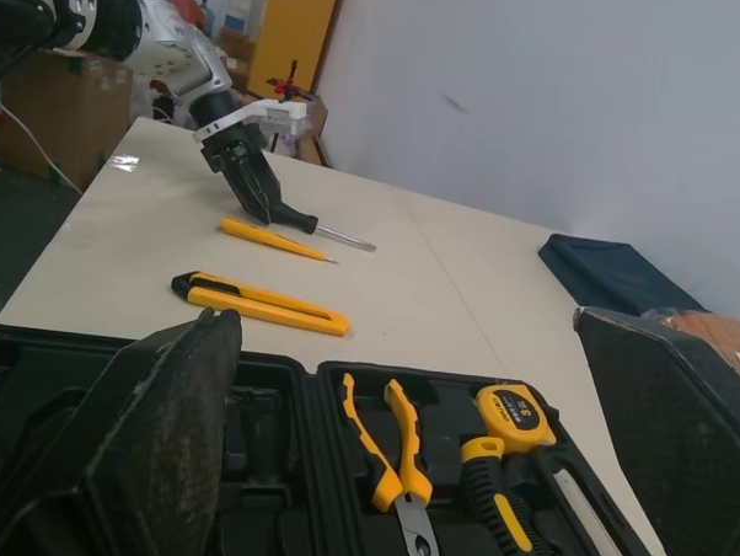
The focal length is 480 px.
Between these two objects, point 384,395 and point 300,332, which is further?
point 300,332

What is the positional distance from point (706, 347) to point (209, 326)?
0.256 ft

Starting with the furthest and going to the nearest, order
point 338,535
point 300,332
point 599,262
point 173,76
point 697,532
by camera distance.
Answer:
point 599,262
point 173,76
point 300,332
point 338,535
point 697,532

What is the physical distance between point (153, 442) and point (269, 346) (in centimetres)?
31.3

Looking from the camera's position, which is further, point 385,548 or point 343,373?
point 343,373

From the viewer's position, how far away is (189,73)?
465 mm

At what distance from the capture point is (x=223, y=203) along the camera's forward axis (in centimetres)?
52.8

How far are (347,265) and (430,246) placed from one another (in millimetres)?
166

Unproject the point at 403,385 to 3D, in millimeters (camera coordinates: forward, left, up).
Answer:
(344, -24, -76)

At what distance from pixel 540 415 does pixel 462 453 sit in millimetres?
79

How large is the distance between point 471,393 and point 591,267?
0.41 meters

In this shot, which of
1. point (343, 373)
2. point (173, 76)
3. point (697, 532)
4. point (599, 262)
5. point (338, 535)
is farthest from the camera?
point (599, 262)

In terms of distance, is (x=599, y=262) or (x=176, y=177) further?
(x=599, y=262)

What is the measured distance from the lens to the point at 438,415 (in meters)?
0.32

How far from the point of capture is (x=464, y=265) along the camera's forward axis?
2.063 feet

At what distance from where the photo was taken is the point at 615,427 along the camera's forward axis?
0.278 feet

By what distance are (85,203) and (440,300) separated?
0.36 m

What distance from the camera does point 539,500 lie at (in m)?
0.30

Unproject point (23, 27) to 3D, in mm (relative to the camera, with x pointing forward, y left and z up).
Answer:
(346, 247, 179)

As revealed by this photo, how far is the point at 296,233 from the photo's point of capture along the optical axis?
534mm

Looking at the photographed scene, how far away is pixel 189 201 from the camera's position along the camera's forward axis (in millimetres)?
508

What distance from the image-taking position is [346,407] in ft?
0.98

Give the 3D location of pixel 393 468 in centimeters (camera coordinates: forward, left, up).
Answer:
(28.0, -1.4, -11.0)
